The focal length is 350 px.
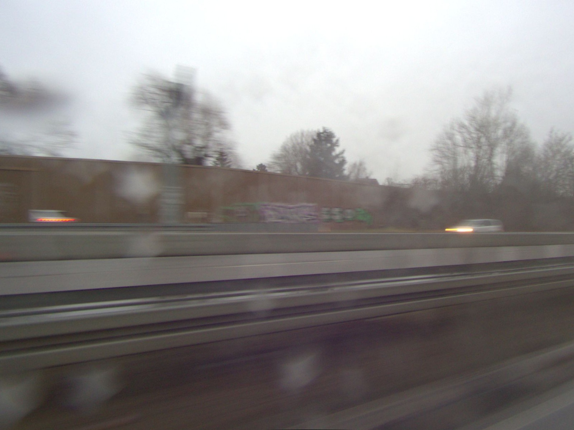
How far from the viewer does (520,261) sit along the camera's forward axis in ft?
19.5

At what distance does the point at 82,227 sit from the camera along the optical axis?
15038 mm

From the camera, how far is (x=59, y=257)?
8.25ft

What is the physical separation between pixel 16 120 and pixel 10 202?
21622mm

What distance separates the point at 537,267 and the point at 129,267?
522cm

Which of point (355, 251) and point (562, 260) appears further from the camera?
point (562, 260)

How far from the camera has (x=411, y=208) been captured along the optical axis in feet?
120

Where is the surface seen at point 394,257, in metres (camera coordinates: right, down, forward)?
(1.11, 0.42, 3.55)

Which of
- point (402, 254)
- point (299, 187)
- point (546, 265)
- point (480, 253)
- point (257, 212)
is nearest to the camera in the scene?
point (402, 254)

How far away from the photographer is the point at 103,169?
88.3ft

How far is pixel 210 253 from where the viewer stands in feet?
9.78

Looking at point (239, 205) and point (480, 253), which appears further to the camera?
point (239, 205)

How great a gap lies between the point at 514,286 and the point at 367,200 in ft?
108

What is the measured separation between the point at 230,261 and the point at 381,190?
37.0m

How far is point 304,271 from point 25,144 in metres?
34.6

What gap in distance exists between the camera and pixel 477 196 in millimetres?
38836

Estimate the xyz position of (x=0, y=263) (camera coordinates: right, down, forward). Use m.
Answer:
(-1.81, 0.30, 2.39)

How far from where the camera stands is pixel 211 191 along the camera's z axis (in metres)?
28.3

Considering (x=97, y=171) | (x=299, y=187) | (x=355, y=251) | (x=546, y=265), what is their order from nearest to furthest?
(x=355, y=251), (x=546, y=265), (x=97, y=171), (x=299, y=187)

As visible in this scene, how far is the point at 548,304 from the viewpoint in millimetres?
5443

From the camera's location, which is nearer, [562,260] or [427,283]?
[427,283]

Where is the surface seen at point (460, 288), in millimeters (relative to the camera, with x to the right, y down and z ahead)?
(2089, 858, 4117)

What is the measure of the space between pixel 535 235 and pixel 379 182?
33.5 meters
